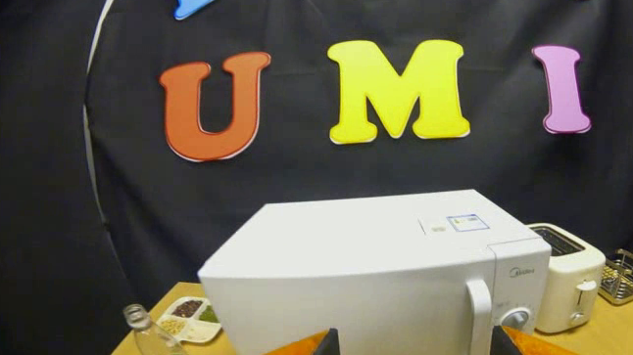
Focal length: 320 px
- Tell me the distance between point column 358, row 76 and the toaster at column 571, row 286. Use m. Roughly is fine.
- 0.69 metres.
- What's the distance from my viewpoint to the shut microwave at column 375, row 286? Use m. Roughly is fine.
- 0.29 metres.
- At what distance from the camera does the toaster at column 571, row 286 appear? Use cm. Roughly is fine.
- 32 centimetres.
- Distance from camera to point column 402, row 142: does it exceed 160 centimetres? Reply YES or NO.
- NO.
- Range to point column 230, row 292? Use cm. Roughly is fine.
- 32 centimetres.
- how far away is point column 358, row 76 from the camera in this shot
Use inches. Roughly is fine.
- 29 inches.
